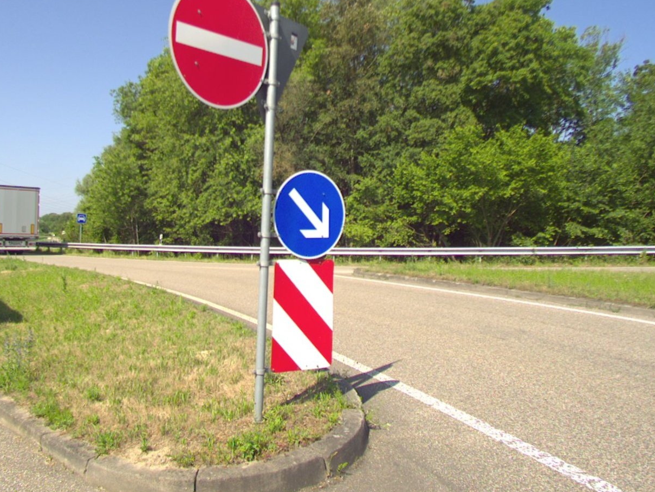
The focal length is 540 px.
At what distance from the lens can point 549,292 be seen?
11.3m

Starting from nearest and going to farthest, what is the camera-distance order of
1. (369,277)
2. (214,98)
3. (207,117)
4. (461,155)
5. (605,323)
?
(214,98)
(605,323)
(369,277)
(461,155)
(207,117)

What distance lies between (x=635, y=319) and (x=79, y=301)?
29.8ft

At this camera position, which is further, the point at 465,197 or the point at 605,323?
the point at 465,197

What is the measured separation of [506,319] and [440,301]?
6.80 feet

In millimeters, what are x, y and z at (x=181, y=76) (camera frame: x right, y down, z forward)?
(-805, -909, 2859)

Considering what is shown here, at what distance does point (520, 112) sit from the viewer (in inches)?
1363

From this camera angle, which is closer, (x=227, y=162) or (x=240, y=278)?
(x=240, y=278)

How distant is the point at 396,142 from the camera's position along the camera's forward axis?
112ft

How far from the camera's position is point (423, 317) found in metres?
8.89

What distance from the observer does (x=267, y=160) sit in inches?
1246

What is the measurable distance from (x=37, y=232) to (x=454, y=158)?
23.4 meters

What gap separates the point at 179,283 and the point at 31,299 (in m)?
4.68

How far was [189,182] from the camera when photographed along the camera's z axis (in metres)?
32.4

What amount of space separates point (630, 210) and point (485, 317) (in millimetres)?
28309

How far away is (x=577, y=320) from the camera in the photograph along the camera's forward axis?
28.9 ft

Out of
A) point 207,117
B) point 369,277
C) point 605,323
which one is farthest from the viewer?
point 207,117

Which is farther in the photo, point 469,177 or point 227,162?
point 227,162

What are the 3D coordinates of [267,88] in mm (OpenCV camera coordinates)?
(-409, -1036, 3606)

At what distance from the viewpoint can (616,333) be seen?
7.94 metres

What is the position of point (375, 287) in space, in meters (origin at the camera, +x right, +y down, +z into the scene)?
(1.11, 0.98, 13.52)

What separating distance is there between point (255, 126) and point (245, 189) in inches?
316

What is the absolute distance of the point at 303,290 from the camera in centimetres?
1272
